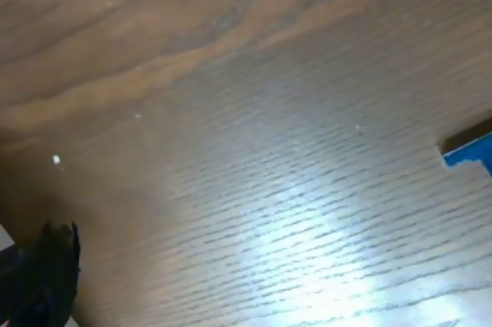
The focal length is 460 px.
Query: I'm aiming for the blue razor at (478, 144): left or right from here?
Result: right
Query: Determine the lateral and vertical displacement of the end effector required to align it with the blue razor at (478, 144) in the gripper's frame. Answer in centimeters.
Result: right by 8.8 / down by 4.4
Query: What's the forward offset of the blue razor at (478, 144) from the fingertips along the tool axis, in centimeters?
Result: 12.6
